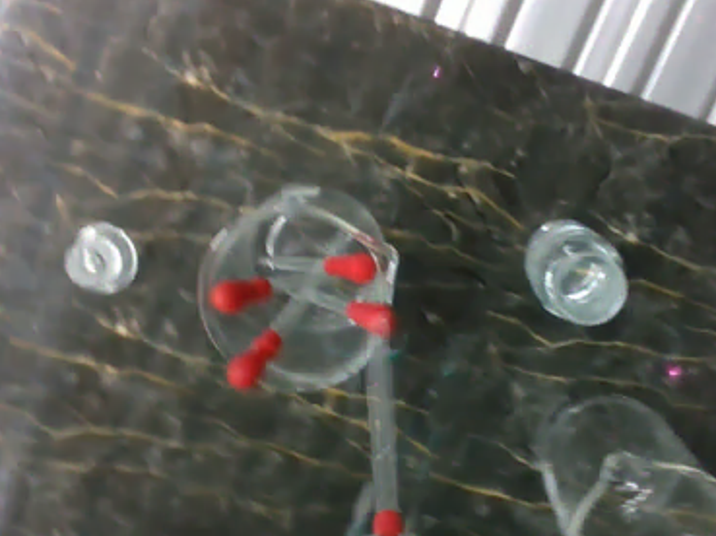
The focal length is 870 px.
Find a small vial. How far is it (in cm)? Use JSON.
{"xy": [577, 276], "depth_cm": 43.7}
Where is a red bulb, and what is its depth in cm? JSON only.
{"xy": [352, 267], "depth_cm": 40.4}
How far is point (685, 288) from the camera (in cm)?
50.0
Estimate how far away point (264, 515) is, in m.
0.53
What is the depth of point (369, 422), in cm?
52.0
